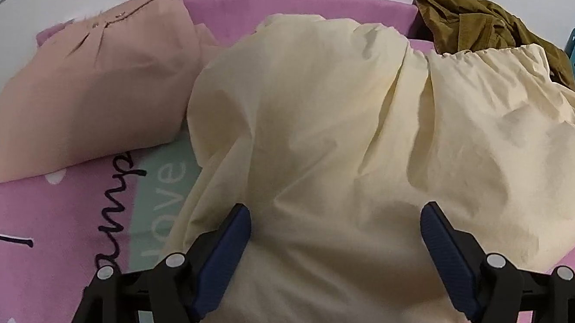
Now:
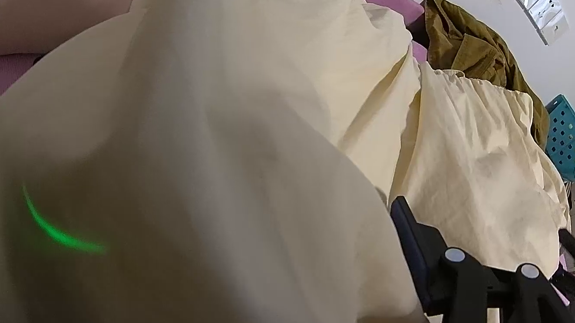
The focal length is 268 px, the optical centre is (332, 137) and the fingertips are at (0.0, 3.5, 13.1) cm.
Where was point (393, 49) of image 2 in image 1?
[391, 61]
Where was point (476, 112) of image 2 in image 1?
[489, 78]
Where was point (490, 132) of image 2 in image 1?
[507, 91]
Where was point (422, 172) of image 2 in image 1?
[447, 146]
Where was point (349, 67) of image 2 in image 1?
[358, 99]
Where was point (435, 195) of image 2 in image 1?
[465, 161]
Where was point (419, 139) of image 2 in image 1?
[438, 118]
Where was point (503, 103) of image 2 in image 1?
[512, 61]
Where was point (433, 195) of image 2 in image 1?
[463, 162]
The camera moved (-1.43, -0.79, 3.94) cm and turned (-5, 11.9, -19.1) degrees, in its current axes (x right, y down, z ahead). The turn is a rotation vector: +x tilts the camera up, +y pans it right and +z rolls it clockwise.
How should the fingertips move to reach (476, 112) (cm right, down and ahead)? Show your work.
In image 1: (489, 78)
Lens distortion: too large to triangulate
Estimated depth ≈ 24.3 cm
Right of the camera ≈ 14.7 cm
Down from the camera ≈ -2.6 cm
From the fingertips = (right, down, depth) − fingertips = (14.7, -2.6, 24.3) − (0.0, 3.5, 13.1) = (14.7, -6.1, 11.2) cm
Is that point where the fingertips would close? no
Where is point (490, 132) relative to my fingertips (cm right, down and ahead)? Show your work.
In image 1: (507, 91)
Lens distortion: too large to triangulate
Estimated depth ≈ 23.3 cm
Right of the camera ≈ 15.7 cm
Down from the camera ≈ -0.5 cm
From the fingertips = (right, down, depth) − fingertips = (15.7, -0.5, 23.3) − (0.0, 3.5, 13.1) = (15.7, -4.0, 10.2) cm
Is that point where the fingertips would close? no
